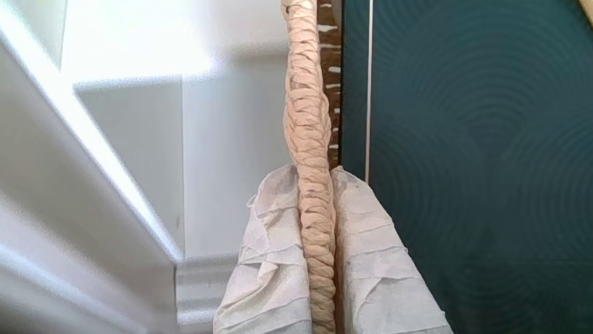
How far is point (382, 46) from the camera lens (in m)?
0.18

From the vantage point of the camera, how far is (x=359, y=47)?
0.18 metres

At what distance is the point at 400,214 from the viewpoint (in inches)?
7.17

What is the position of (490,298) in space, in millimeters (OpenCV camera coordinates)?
(73, 49, 178)

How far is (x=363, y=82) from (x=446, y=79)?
0.098ft

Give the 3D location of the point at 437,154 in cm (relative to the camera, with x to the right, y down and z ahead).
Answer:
(5.2, -0.4, 18.0)

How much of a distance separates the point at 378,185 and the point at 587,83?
0.08 meters

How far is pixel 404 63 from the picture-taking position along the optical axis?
0.18 meters

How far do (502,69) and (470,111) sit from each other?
0.72 inches

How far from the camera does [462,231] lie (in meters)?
0.18

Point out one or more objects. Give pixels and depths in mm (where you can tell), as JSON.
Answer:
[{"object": "bag", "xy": [528, 190], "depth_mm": 179}, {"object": "basket", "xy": [304, 67]}]

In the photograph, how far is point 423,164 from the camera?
181 millimetres

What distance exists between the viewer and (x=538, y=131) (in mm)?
179

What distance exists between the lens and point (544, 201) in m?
0.18

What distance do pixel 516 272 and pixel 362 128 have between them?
0.08 meters
